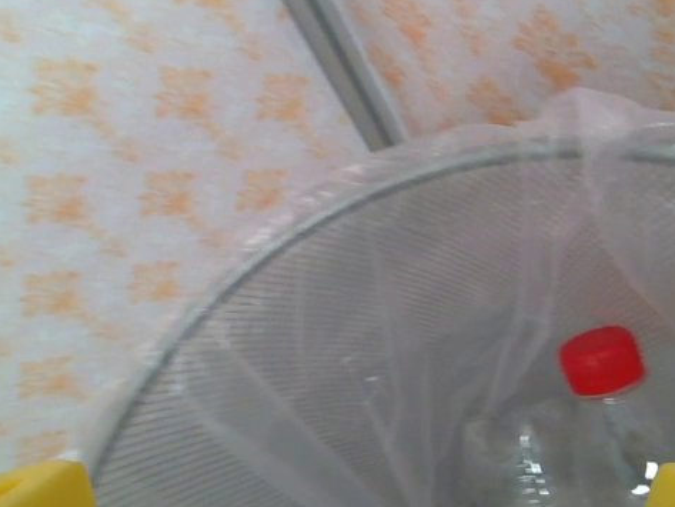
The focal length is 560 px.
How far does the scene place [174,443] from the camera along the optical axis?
0.681ft

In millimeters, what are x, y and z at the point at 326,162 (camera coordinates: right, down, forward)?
(-12, -98, 609)

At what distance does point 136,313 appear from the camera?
0.58 metres

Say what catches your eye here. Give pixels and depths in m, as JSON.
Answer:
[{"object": "red-capped bottle", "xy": [625, 446], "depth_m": 0.229}]

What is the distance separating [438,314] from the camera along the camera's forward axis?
0.802 ft

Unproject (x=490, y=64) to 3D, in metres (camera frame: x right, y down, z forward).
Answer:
(0.101, -0.124, 0.366)

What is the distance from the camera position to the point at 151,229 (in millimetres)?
549

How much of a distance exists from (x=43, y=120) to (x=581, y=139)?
435mm

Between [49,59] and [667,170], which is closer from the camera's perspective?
[667,170]

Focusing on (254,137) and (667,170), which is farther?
(254,137)

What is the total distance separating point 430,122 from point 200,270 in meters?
0.28

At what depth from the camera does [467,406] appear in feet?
0.92

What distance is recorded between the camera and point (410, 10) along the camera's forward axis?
1.319 feet

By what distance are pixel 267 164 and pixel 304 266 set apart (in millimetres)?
377

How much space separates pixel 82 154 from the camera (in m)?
0.49

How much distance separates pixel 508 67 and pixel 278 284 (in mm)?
227

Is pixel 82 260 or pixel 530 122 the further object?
pixel 82 260

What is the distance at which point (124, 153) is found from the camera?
0.51m
